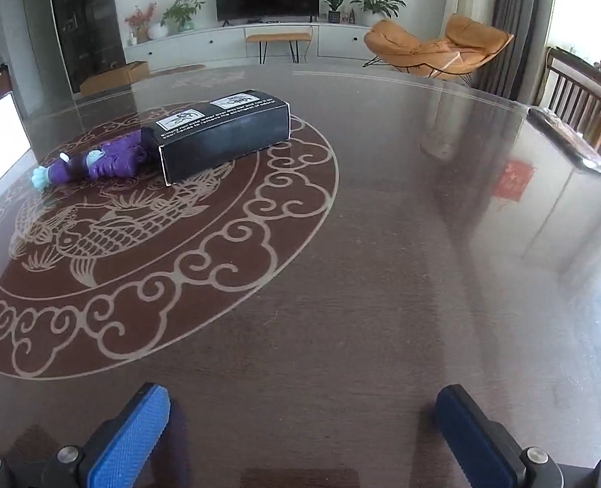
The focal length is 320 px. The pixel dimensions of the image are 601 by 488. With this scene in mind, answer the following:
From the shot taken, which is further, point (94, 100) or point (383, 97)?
point (94, 100)

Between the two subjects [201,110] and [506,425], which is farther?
[201,110]

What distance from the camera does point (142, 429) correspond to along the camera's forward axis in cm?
8.4

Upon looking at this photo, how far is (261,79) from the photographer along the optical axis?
43.9 cm

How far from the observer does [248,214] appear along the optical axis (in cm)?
20.3

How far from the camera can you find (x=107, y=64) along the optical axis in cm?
253.0

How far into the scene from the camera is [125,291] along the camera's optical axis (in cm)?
15.9

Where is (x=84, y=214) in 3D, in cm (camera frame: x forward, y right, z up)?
(21.4, -17.4, 3.2)

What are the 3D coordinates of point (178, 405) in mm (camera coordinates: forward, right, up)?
(115, -53, -67)

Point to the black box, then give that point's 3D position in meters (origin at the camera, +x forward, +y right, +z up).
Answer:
(222,135), at (0.233, -0.060, 0.086)

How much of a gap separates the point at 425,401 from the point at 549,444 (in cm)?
7.6

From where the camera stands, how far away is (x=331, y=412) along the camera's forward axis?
0.377 ft

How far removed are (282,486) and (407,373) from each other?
0.240 feet

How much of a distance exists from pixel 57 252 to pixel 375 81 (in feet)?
1.544

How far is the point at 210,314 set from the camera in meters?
0.149

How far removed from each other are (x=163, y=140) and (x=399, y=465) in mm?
243

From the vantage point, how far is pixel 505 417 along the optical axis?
107 mm

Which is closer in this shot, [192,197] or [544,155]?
[192,197]
